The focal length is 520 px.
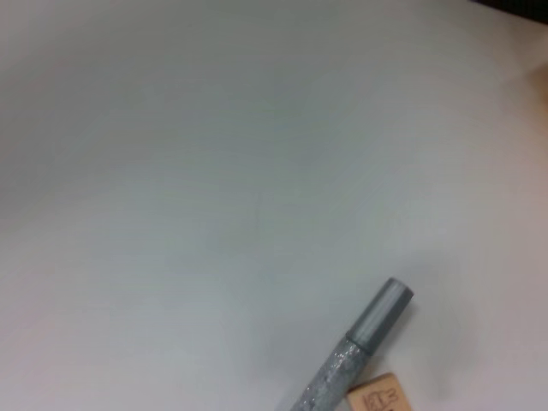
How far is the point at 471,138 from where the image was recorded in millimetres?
246

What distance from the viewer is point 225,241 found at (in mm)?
233

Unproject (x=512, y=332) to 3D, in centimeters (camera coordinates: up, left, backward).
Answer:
(-5.4, -10.0, -22.4)

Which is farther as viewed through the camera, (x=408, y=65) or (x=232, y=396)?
(x=408, y=65)

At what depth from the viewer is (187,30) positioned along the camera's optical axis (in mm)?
259

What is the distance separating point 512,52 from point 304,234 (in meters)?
0.137

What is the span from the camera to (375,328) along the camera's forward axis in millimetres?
214

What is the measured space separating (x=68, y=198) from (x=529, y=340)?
212mm

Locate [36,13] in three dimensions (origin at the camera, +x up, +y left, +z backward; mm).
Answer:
(96, 121, -260)

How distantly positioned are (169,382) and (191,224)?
0.068 m

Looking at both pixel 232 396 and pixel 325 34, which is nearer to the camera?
pixel 232 396

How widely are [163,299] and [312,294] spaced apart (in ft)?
0.214

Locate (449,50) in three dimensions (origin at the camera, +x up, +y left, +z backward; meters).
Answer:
(0.077, -0.083, -0.256)

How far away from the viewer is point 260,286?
0.748ft

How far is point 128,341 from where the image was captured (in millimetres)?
222

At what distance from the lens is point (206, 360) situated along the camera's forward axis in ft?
0.723

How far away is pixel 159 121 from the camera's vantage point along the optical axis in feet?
0.811

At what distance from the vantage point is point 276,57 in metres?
0.255

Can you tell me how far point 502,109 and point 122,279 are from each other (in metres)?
0.193

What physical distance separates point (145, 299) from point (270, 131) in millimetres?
95
